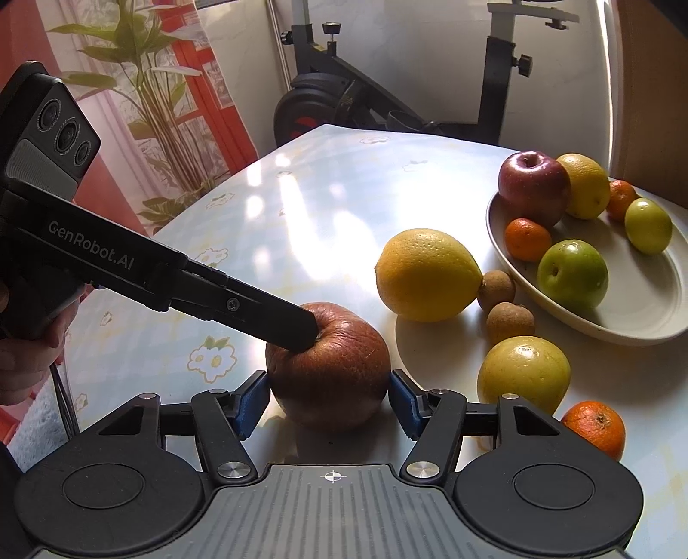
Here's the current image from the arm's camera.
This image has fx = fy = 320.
**Question:** Distance from the point at (x=373, y=315) to the point at (x=360, y=238) (inches)?
**Answer:** 3.5 inches.

**Question:** What depth does the camera see the point at (x=364, y=385) at (inches)?
**Answer:** 4.7 inches.

**Question:** From the viewpoint of this shot, is the point at (x=401, y=79) under 14 inches away? Reply YES or NO.
**Answer:** NO.

**Question:** Depth reading at the point at (x=55, y=260) (inches)?
**Answer:** 2.9 inches.

**Question:** How far does the camera sit from the point at (x=170, y=507) (inches)?
**Answer:** 1.7 inches.

